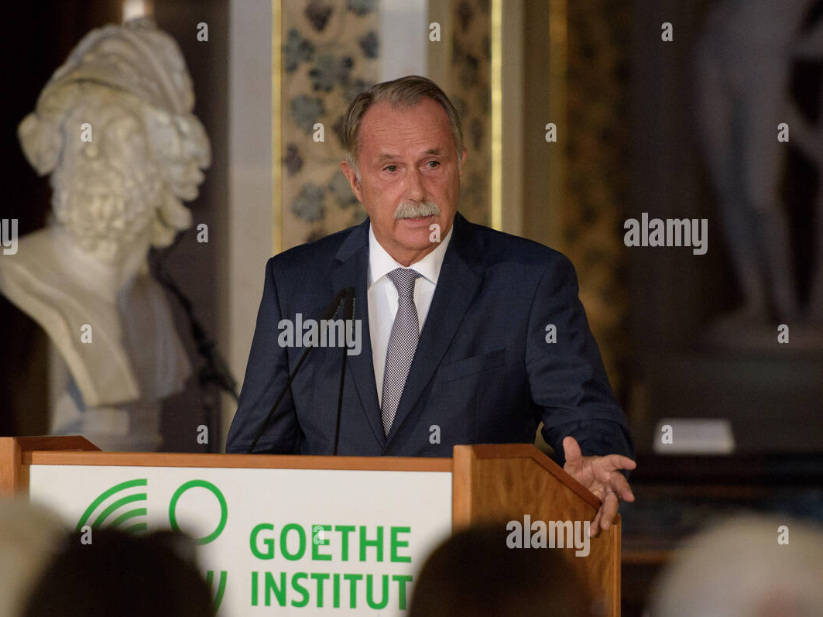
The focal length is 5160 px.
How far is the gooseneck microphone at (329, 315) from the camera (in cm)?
692.5
